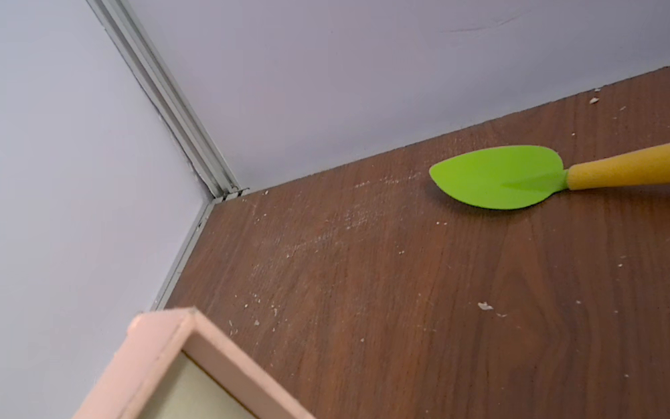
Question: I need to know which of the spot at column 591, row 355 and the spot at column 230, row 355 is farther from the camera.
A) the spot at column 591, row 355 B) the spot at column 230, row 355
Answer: A

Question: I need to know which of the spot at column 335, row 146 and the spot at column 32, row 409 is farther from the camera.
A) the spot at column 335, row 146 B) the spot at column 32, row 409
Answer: A

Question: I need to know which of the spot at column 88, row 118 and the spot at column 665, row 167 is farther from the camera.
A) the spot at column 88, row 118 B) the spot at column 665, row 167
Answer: A

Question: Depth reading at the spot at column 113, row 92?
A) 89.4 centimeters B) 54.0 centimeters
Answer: B

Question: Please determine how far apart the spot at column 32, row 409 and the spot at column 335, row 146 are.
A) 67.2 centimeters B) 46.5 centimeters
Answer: B

